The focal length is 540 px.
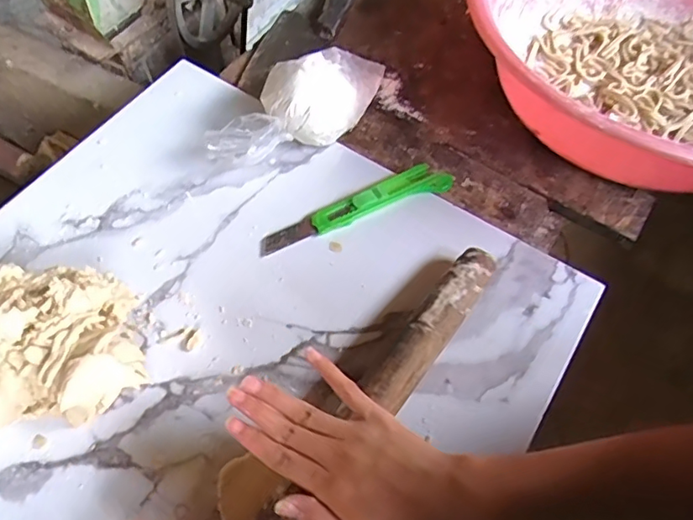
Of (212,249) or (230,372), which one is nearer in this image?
(230,372)

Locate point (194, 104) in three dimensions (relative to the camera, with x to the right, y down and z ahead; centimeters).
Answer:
(-16.0, -16.3, 56.3)

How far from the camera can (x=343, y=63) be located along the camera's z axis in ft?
1.837

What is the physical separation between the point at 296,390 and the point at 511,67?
13.04 inches

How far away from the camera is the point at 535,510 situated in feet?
1.129

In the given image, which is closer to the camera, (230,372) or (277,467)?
(277,467)

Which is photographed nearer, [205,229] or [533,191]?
[205,229]

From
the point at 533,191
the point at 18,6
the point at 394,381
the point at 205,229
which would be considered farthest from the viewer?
the point at 18,6

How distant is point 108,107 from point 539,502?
0.828 meters

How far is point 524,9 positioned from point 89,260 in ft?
1.816

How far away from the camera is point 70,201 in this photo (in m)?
0.501

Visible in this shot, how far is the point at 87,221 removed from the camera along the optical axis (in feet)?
1.617

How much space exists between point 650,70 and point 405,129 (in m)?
0.298

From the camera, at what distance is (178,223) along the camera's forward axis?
0.497 metres

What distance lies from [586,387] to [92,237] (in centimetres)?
169.2

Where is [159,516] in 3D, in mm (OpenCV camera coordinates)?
(-132, 180, 377)

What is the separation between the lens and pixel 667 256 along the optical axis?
58.94 inches

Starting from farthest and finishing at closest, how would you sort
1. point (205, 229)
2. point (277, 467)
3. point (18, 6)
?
point (18, 6) → point (205, 229) → point (277, 467)

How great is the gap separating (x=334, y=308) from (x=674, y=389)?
5.737 ft

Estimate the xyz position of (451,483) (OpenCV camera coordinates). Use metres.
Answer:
(0.066, 0.141, 0.345)

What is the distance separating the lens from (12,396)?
38.3 centimetres

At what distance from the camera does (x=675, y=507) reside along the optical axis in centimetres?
32.3

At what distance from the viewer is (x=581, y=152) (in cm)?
50.0
